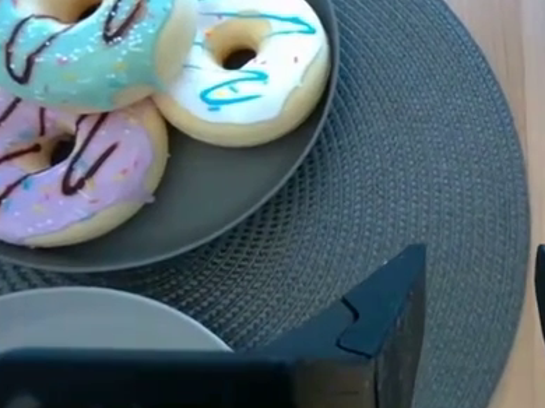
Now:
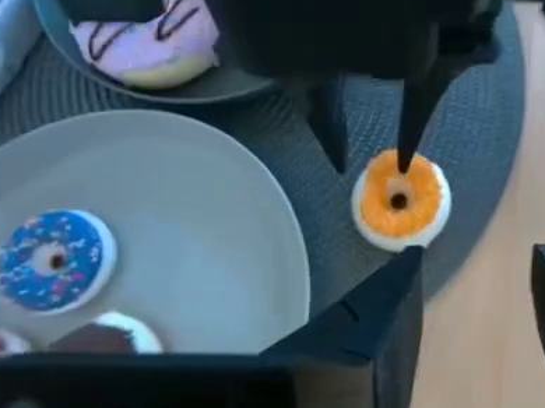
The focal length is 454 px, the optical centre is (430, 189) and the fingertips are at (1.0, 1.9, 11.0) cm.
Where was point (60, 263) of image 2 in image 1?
out of view
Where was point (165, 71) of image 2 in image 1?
[79, 229]
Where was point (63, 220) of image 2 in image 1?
out of view
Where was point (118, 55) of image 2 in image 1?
[12, 219]
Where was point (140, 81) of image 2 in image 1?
[46, 243]
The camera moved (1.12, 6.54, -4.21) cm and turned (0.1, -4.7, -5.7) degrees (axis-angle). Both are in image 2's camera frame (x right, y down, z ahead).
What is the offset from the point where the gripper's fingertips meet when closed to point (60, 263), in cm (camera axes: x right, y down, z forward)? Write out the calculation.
In image 1: out of view, so can't triangulate
Estimated depth ≈ 21.2 cm
Right of the camera ≈ -17.5 cm
Down from the camera ≈ 3.5 cm
From the fingertips = (right, down, depth) - fingertips = (-17.5, 3.5, 21.2) - (1.0, 1.9, 11.0) = (-18.5, 1.6, 10.2) cm
Is that point where the fingertips would close? no
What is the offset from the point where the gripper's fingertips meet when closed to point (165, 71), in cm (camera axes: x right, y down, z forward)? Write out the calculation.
In image 1: (79, 229)
Lens distortion: small
Corrected for the turn = (79, 229) rotated by (-0.1, 4.7, 5.7) degrees = (133, 196)
Disparity in y = 196 - 71 = 125 px
Pixels from centre = 196 - 189 = 7 px
Depth = (focal length * move down - pixels from centre * move ahead) / disparity = (454 * 6.54 - 7 * (-4.21)) / 125 = (2969.16 - (-29.47)) / 125 = 2998.63 / 125 = 24.0 cm
Right of the camera = (x - centre x) * depth / focal length = (165 - 430) * 24.0 / 454 = -14.0 cm
Down from the camera = (y - centre y) * depth / focal length = (71 - 189) * 24.0 / 454 = -6.2 cm
From the fingertips = (right, down, depth) - fingertips = (-14.0, -6.2, 24.0) - (1.0, 1.9, 11.0) = (-15.0, -8.1, 13.0) cm
Is that point where the fingertips would close? no
